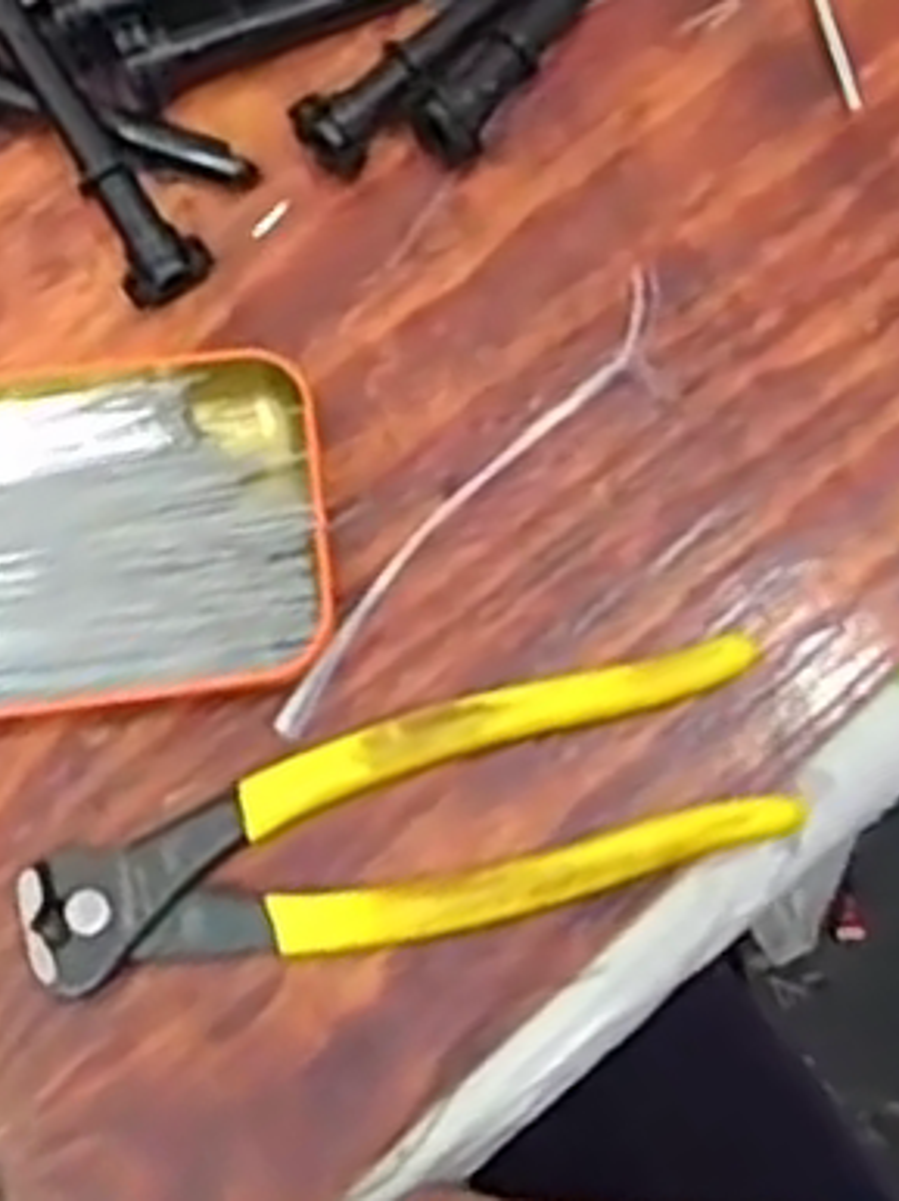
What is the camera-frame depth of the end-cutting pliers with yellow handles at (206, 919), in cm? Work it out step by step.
Edges: (51, 994), (781, 795)
True size parallel to the image plane ≈ 16.7 cm
Size in the image = √((781 - 51)² + (994 - 795)²) = 757 px
Focal length ≈ 1770 px
Distance = focal length · true size / size in the image = 1770 · 16.7 / 757 = 39.0 cm
